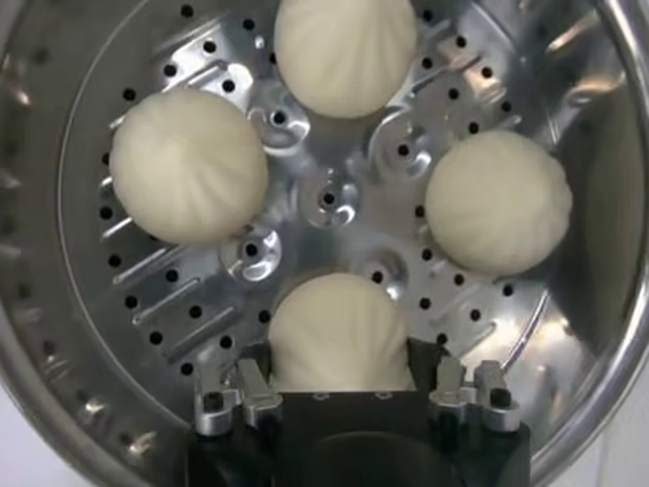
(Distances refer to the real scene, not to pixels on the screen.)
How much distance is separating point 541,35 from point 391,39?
0.084 metres

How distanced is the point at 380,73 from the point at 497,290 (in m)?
0.134

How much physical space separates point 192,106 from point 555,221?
176 millimetres

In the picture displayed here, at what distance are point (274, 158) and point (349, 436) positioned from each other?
0.502ft

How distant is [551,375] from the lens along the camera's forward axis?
0.694 ft

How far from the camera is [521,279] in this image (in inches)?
9.67

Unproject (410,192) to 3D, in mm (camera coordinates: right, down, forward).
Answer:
(48, -28, 244)

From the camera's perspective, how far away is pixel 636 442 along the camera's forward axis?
1.276ft

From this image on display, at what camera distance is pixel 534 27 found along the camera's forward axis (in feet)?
0.751

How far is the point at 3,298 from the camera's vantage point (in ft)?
0.532

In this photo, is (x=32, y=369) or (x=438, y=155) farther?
(x=438, y=155)

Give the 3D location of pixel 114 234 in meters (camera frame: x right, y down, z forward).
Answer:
(-0.111, -0.004, 0.228)

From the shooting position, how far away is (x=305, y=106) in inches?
9.05

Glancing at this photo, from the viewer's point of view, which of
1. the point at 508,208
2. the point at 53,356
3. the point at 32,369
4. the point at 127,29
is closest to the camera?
the point at 32,369

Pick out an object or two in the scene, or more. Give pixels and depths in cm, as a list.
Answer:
- perforated tray [332, 199]: 24.3 cm

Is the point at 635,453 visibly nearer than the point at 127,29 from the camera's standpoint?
No

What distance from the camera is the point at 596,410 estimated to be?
0.599 feet

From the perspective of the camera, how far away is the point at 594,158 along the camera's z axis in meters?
0.219
